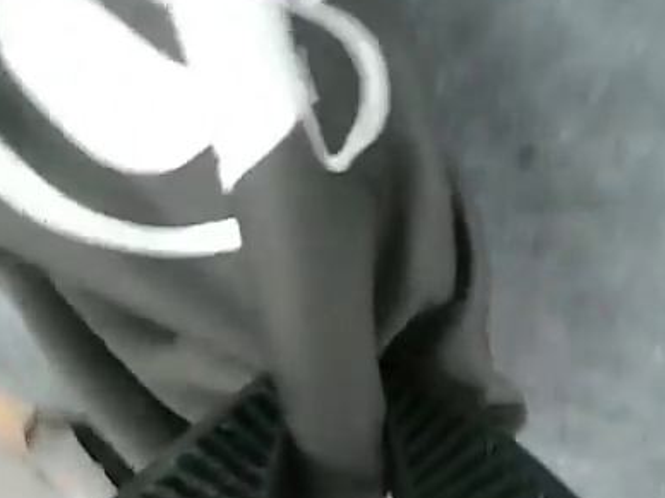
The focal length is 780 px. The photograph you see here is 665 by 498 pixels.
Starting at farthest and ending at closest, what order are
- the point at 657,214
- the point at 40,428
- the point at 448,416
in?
1. the point at 40,428
2. the point at 657,214
3. the point at 448,416

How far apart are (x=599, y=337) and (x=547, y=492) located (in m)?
0.13

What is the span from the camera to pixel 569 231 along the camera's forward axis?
0.653 feet

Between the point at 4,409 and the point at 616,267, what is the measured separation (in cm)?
18.1

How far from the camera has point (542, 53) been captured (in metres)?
0.18

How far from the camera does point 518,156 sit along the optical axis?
0.19 metres

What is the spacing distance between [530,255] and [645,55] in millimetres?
57

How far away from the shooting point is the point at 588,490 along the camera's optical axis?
236mm

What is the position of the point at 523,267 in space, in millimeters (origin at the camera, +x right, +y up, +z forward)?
(51, -5, 205)

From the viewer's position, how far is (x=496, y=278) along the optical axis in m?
0.21

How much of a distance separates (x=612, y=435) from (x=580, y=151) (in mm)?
91

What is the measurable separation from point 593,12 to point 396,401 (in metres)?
0.11

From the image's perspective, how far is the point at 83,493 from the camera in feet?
0.80

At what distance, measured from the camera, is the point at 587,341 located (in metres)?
0.21

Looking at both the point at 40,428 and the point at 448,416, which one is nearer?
the point at 448,416

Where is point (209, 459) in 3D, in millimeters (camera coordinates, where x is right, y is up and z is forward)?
(-16, -28, 103)

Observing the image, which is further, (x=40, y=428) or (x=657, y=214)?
(x=40, y=428)

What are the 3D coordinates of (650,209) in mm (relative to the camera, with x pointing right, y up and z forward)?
(82, 10, 194)

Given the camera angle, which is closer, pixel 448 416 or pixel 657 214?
pixel 448 416

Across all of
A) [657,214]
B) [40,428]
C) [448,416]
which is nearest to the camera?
[448,416]

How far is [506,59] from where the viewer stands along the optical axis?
18.2cm

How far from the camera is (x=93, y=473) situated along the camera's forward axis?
0.801 ft
